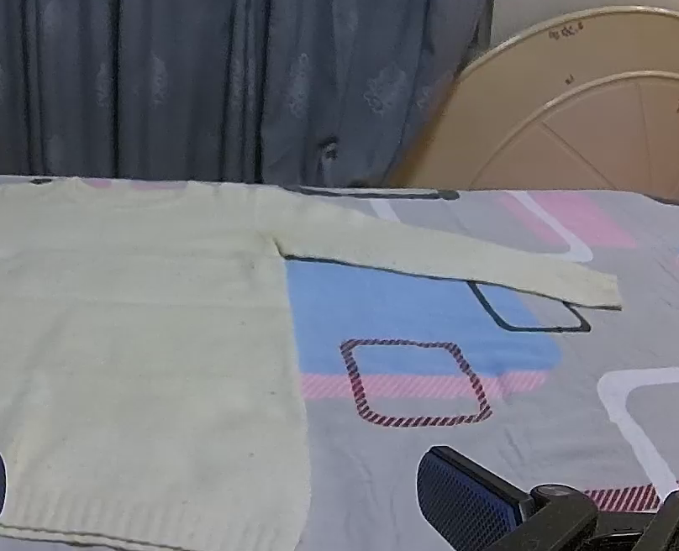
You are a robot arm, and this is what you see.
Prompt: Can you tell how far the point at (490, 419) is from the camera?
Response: about 43.5 cm

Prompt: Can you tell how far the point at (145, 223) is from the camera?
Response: about 63.9 cm

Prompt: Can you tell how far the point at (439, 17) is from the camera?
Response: about 145.8 cm

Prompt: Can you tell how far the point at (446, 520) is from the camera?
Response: about 11.7 cm

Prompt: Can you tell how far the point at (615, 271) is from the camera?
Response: about 66.1 cm

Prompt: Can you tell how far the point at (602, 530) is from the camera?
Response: about 8.4 cm

